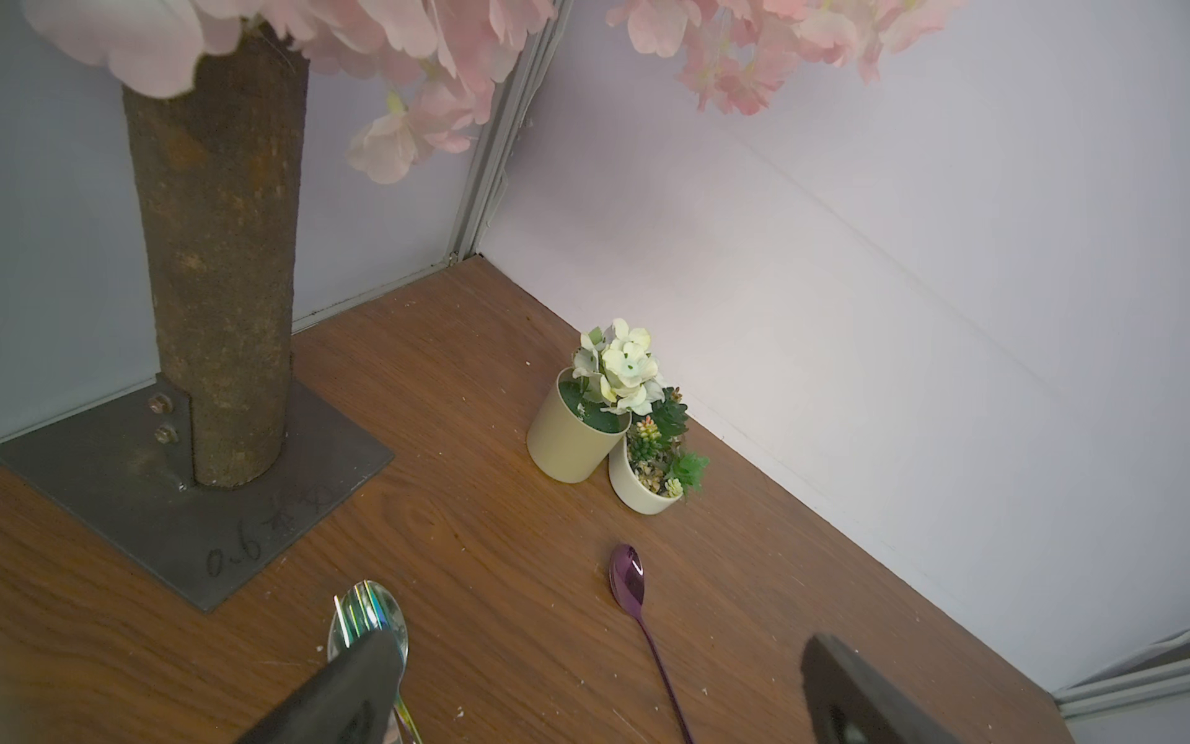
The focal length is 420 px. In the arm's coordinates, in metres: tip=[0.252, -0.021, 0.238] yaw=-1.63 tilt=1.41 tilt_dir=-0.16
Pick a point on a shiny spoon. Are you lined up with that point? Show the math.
Shiny spoon: pixel (369, 611)
Going straight down, the gripper lands: below the picture
Offset right in the picture ≈ -0.033 m
Offset up in the picture ≈ 0.082 m
Picture right, in the arm's axes = (cos(yaw), sin(yaw)) = (cos(-1.63), sin(-1.63)) = (-0.059, -0.998)
Picture up, in the arm's axes = (-sin(yaw), cos(yaw)) = (0.998, -0.059)
Move = offset right · picture right + offset up · picture up = -0.033 · (-0.059, -0.998) + 0.082 · (0.998, -0.059) = (0.084, 0.028) m
New position = tip + move = (0.252, -0.021) + (0.084, 0.028) = (0.336, 0.007) m
Distance to move = √(0.084² + 0.028²) = 0.089 m
Lined up (within 0.02 m)? 0.089 ≥ 0.02, so no
